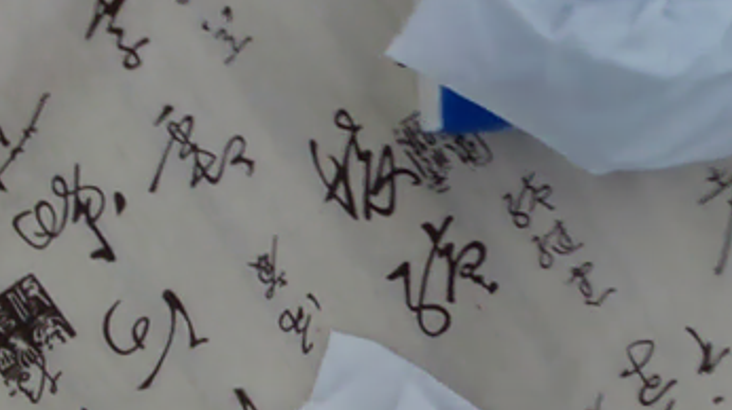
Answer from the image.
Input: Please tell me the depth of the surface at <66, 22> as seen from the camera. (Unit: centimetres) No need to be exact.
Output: roughly 35 cm
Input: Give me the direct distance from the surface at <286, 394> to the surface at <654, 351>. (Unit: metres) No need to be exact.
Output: roughly 0.15 m
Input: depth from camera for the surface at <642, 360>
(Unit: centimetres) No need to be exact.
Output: roughly 37 cm
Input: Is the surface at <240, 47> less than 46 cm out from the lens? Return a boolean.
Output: true
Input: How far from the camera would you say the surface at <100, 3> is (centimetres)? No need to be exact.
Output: roughly 35 cm
